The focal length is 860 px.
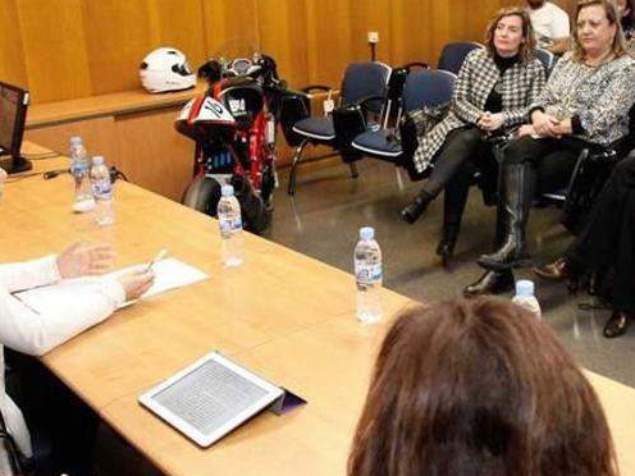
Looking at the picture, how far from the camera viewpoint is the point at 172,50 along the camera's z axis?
5.61 meters

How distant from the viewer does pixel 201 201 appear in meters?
4.30

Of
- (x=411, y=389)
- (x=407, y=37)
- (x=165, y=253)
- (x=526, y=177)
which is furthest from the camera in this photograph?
(x=407, y=37)

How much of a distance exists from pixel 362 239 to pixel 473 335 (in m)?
1.40

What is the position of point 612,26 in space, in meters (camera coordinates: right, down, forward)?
(1.36, -0.97, 3.92)

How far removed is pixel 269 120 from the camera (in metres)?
4.93

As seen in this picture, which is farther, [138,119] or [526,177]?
[138,119]

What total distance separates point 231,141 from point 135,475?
2239 millimetres

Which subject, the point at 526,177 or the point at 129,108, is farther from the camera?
the point at 129,108

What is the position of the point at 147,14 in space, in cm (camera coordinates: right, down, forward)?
(-110, -146, 571)

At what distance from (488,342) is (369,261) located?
50.4 inches

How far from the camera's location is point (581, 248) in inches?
142

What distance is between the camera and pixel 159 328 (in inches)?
84.1

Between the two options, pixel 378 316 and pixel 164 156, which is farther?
pixel 164 156

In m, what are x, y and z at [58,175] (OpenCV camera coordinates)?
(-1.09, -0.26, 3.69)

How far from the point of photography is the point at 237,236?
8.77 feet

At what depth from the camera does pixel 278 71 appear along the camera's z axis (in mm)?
6280

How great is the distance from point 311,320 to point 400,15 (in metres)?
5.22

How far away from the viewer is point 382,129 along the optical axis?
5.08 meters

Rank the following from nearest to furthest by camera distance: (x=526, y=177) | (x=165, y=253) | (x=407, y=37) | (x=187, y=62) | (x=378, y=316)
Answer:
(x=378, y=316) < (x=165, y=253) < (x=526, y=177) < (x=187, y=62) < (x=407, y=37)

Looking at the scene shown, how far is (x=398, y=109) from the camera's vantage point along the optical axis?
530cm

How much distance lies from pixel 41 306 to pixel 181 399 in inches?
21.3

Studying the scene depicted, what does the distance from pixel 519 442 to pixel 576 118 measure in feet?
11.0
